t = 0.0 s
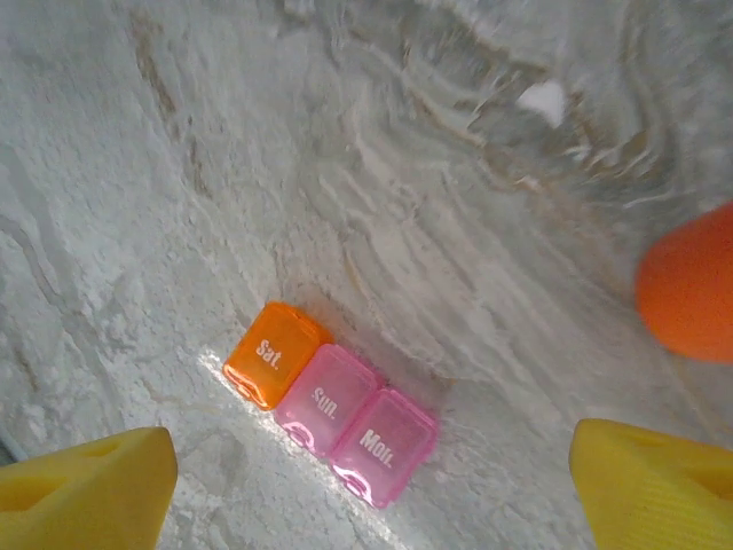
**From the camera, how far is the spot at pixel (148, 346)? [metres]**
0.222 meters

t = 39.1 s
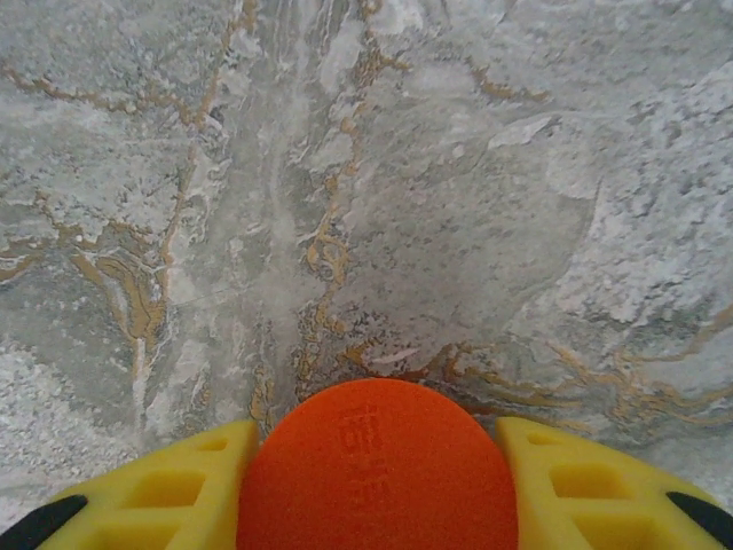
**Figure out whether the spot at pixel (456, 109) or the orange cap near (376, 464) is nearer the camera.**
the orange cap near (376, 464)

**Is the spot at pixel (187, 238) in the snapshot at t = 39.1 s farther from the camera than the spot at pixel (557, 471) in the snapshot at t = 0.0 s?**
no

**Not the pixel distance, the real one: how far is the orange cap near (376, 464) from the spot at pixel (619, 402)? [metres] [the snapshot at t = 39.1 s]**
0.058 meters

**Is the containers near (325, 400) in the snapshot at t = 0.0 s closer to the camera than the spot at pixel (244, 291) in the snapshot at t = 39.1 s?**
no

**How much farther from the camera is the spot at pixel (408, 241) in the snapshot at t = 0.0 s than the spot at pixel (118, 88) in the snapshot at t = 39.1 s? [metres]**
0.088 meters

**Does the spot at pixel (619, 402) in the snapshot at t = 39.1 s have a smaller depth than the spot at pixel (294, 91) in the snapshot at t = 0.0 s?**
yes

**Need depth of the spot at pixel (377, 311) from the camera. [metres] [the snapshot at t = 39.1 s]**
0.105 meters

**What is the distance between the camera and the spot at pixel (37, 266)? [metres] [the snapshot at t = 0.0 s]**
0.244 meters

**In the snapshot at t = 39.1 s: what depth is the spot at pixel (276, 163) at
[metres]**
0.107 meters

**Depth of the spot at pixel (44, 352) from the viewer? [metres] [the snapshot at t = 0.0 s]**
0.236 meters

